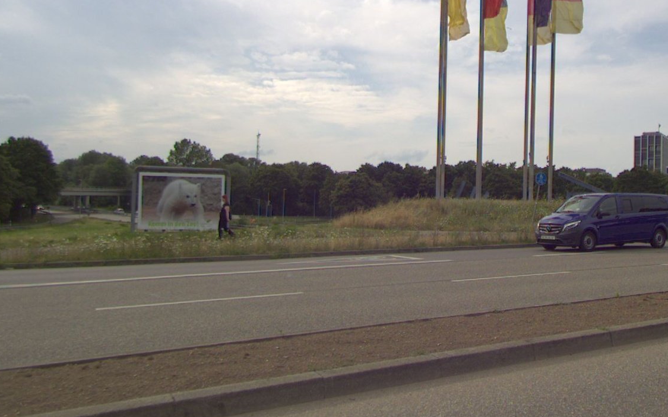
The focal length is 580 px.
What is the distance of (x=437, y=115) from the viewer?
39568mm

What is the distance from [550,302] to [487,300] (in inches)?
49.3

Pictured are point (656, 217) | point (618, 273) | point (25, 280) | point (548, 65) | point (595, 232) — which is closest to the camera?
point (618, 273)

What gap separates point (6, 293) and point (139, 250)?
7.37 m

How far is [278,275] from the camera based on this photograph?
11.6 m

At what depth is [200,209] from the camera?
56.6 metres

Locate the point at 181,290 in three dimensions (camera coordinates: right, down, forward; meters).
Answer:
(-2.38, 1.25, 9.66)

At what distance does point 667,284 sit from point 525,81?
1424 inches

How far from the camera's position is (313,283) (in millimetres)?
10351

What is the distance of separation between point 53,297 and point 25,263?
8019mm

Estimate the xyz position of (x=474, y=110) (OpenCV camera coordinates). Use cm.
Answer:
(909, -607, 3679)

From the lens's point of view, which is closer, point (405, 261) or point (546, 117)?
point (405, 261)

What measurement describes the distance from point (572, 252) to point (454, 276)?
6.67 metres

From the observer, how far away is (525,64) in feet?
140

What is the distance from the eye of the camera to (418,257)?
15.0 m

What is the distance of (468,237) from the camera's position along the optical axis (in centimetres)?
2013

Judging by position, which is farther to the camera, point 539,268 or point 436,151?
point 436,151

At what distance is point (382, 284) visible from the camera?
9960 millimetres

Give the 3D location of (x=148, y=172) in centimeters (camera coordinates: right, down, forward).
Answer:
(-1672, -319, 5557)

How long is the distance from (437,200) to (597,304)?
28.0 metres

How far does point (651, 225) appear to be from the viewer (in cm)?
1910

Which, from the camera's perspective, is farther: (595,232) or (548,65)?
(548,65)

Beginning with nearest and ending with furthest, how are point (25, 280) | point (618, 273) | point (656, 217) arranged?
point (618, 273) < point (25, 280) < point (656, 217)
